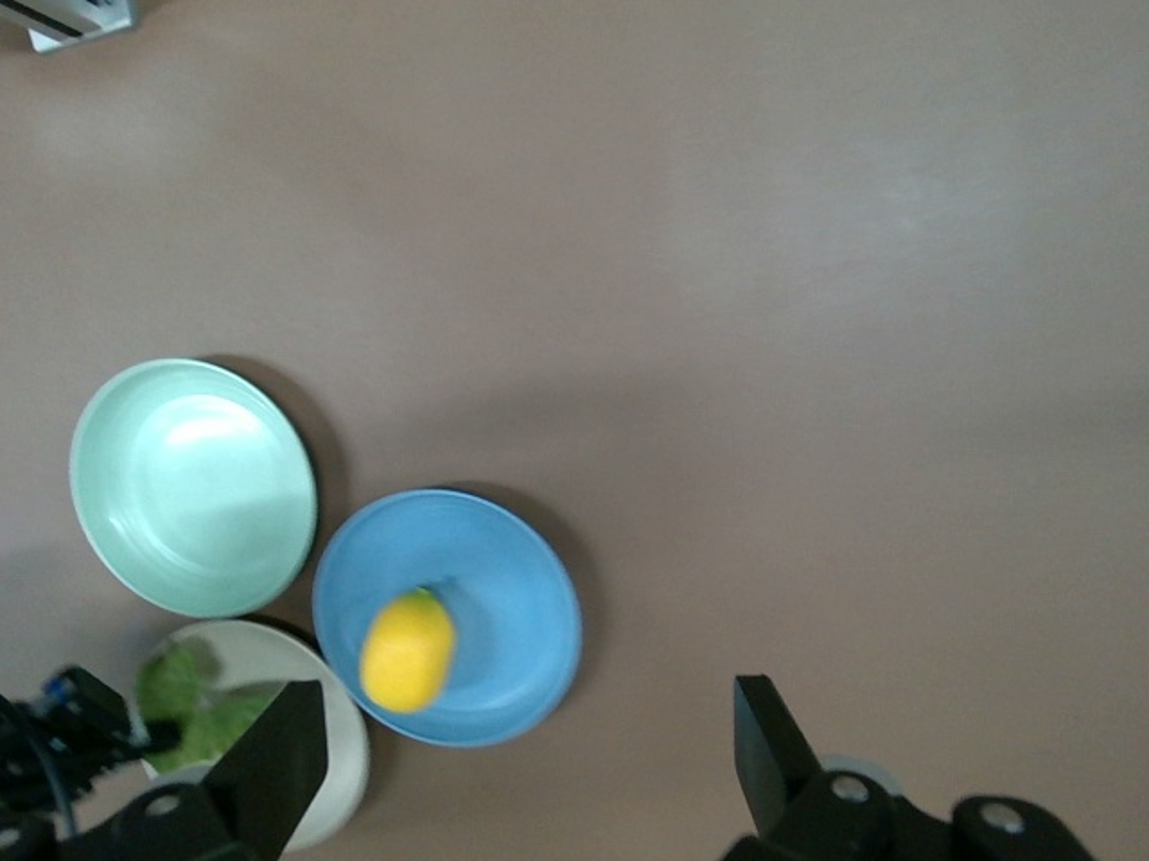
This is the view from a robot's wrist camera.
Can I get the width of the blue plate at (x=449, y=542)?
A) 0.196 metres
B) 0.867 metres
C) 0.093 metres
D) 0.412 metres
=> A) 0.196 metres
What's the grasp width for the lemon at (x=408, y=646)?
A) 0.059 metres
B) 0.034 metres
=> A) 0.059 metres
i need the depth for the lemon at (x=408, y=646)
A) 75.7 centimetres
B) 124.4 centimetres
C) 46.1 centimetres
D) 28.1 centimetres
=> C) 46.1 centimetres
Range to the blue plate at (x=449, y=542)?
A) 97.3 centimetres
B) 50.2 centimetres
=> B) 50.2 centimetres
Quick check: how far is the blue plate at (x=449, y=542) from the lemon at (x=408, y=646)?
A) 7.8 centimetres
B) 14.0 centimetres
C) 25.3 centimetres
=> A) 7.8 centimetres
